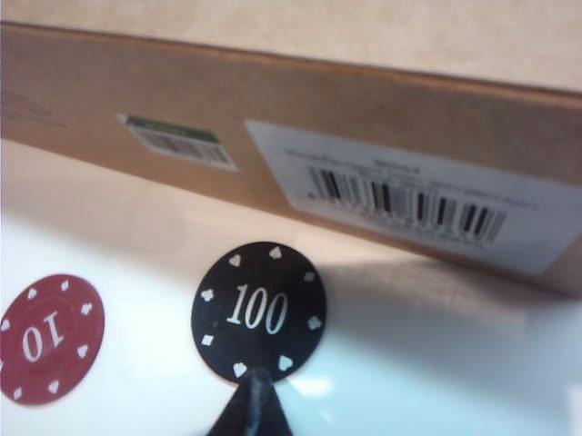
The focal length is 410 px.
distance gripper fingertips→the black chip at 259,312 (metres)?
Something like 0.021 m.
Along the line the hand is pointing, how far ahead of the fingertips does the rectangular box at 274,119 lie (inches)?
Around 0.4 in forward.
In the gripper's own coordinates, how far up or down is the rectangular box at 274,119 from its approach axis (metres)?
Go 0.058 m up.
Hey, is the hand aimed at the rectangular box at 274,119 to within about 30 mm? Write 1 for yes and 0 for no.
0
